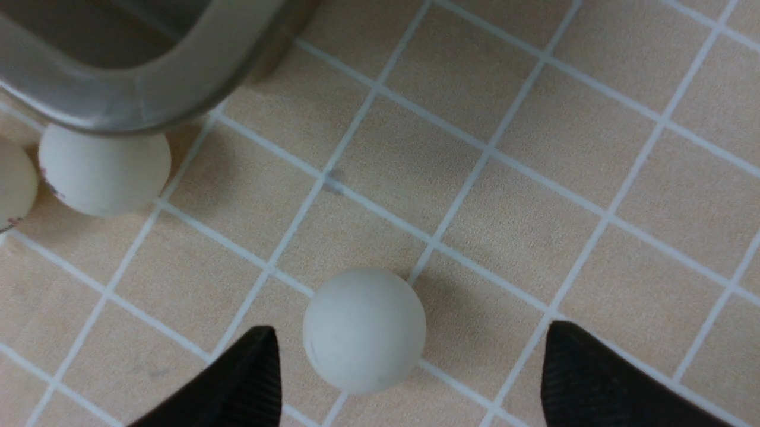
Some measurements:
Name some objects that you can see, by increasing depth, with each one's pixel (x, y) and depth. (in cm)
- white ball: [364, 331], 15.9 cm
- white ball: [92, 175], 16.8 cm
- white ball: [18, 175], 18.6 cm

